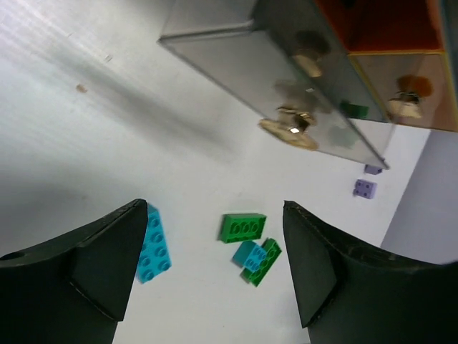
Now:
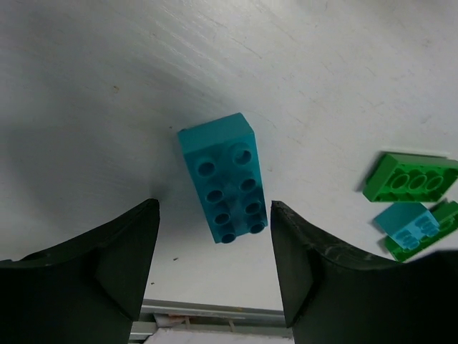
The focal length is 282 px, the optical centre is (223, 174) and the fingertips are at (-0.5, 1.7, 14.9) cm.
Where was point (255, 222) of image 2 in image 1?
[165, 262]
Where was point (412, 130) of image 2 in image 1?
[235, 201]
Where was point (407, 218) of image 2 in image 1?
[248, 251]
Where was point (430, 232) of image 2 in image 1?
[262, 257]
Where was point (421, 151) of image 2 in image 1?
[244, 211]
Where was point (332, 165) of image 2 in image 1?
[200, 226]
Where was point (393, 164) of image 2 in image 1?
[230, 220]
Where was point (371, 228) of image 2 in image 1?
[232, 264]
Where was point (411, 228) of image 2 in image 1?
[252, 257]
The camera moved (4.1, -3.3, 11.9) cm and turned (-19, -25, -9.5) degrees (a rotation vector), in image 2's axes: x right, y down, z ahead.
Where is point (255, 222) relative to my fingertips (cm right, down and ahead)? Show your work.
Match in image 1: (165, 262)
Lens distortion: small
Corrected for the turn = (165, 262) rotated by (19, 25, 9.5) degrees = (285, 165)
Shift in y = 165 - 222 = -57 px
Pixels from centre = 165 - 174 = -9 px
Depth = (focal length * move down - pixels from centre * move ahead) / shift = (282 * (-3.3) - (-9) * 11.9) / (-57) = (-930.6 - (-107.1)) / (-57) = -823.5 / (-57) = 14.4 cm
Right of the camera = (x - centre x) * depth / focal length = (255 - 223) * 14.4 / 282 = 1.6 cm
Down from the camera = (y - centre y) * depth / focal length = (222 - 174) * 14.4 / 282 = 2.5 cm
From the fingertips = (right, down, depth) - fingertips = (1.6, 2.5, 14.4) - (-0.5, 1.7, 14.9) = (2.1, 0.8, -0.5) cm
If I closed now, would that point be between the fingertips? maybe
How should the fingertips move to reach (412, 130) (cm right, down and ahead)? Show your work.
Match in image 1: (235, 201)
Lens distortion: small
Corrected for the turn = (235, 201) rotated by (19, 25, 9.5) degrees = (375, 116)
Shift in x = 375 - 412 = -37 px
Pixels from centre = 375 - 223 = 152 px
Depth = (focal length * move right - pixels from centre * move ahead) / shift = (282 * 4.1 - 152 * 11.9) / (-37) = (1156.2 - 1808.8) / (-37) = -652.6 / (-37) = 17.6 cm
Right of the camera: about 12.0 cm
Down from the camera: about -2.8 cm
From the fingertips = (right, down, depth) - fingertips = (12.0, -2.8, 17.6) - (-0.5, 1.7, 14.9) = (12.5, -4.5, 2.7) cm
If I closed now, would that point be between the fingertips? no
